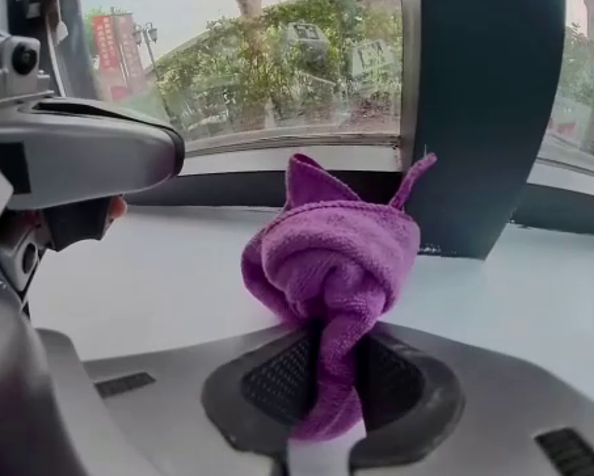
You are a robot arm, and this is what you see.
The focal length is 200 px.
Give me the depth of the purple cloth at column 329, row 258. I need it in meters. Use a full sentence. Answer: The estimated depth of the purple cloth at column 329, row 258 from the camera is 0.085 m.
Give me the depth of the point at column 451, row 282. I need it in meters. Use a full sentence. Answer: The estimated depth of the point at column 451, row 282 from the camera is 0.119 m.
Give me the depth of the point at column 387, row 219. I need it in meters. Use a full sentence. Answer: The estimated depth of the point at column 387, row 219 from the camera is 0.094 m.
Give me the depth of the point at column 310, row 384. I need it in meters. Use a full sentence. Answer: The estimated depth of the point at column 310, row 384 from the camera is 0.093 m.
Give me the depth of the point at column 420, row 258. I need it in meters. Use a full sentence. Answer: The estimated depth of the point at column 420, row 258 from the camera is 0.140 m.
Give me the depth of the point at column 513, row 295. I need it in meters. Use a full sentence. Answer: The estimated depth of the point at column 513, row 295 from the camera is 0.093 m.
